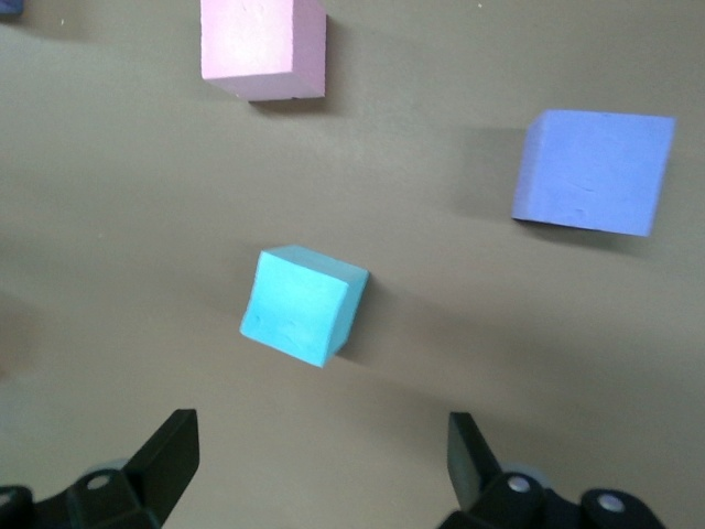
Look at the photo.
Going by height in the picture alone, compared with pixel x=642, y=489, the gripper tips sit higher.
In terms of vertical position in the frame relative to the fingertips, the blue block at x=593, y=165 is further up.
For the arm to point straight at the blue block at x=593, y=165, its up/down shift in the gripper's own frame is 0.11 m up.
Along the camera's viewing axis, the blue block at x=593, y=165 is 0.22 m out.
